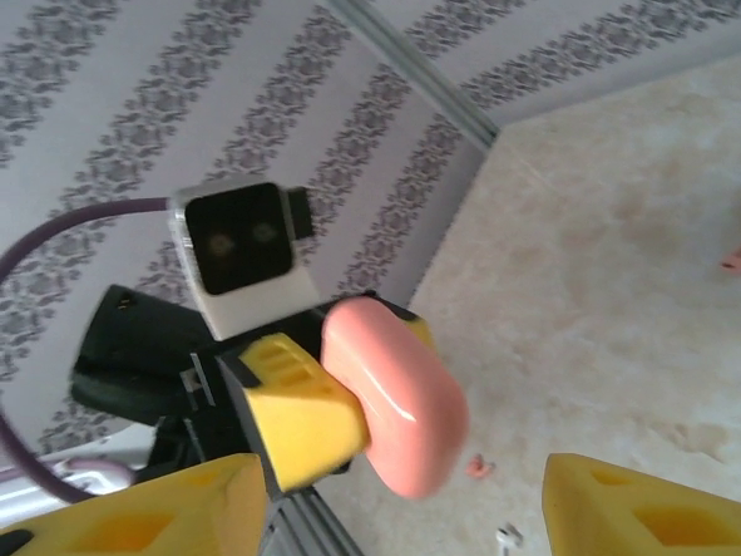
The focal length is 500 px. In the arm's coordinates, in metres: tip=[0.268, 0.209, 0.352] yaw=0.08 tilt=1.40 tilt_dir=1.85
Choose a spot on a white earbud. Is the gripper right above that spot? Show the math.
White earbud: at (507, 544)
Where the gripper would land: below the image
Gap right in the image ≈ -0.227 m
Gap up in the image ≈ 0.147 m
Image right, in the arm's axes = (cos(yaw), sin(yaw)) = (cos(0.08), sin(0.08)) = (0.997, 0.080)
Image up, in the arm's axes = (-sin(yaw), cos(yaw)) = (-0.080, 0.997)
Move = gap right * image right + gap up * image up = -0.227 * (0.997, 0.080) + 0.147 * (-0.080, 0.997) = (-0.238, 0.128) m
New position = tip + move = (0.268, 0.209) + (-0.238, 0.128) = (0.030, 0.337) m
Distance to move = sqrt((-0.238)^2 + 0.128^2) = 0.270 m
Lined up (within 0.02 m)? 0.270 >= 0.02, so no
